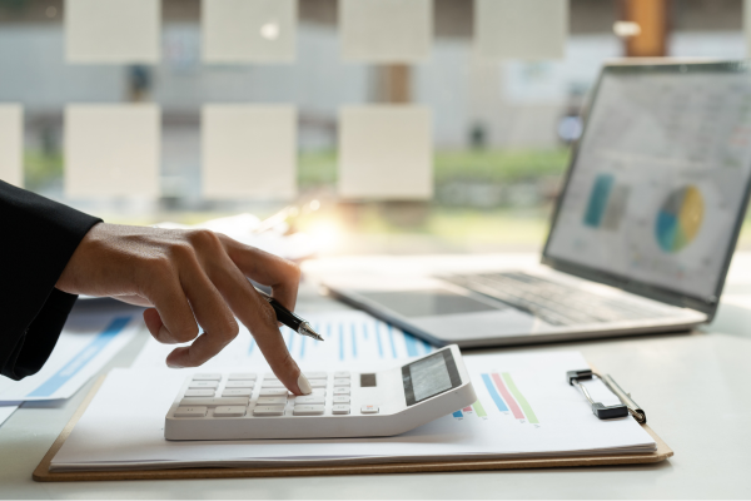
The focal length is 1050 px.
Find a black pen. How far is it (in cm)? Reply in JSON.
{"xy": [291, 317], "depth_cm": 55.3}
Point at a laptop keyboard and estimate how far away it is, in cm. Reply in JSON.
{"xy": [551, 299], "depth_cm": 80.4}
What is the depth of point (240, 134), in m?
1.088
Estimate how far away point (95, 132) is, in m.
1.079
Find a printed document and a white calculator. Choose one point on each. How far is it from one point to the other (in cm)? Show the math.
Printed document: pixel (467, 432), depth ≈ 50.7 cm
White calculator: pixel (324, 405), depth ≈ 51.7 cm
Offset in the image plane ≈ 7.1 cm
Depth offset = 51.7 - 50.7 = 1.0 cm
Distance = sqrt(offset in the image plane^2 + depth offset^2) = sqrt(7.1^2 + 1.0^2) = 7.2 cm
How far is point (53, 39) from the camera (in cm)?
108.1
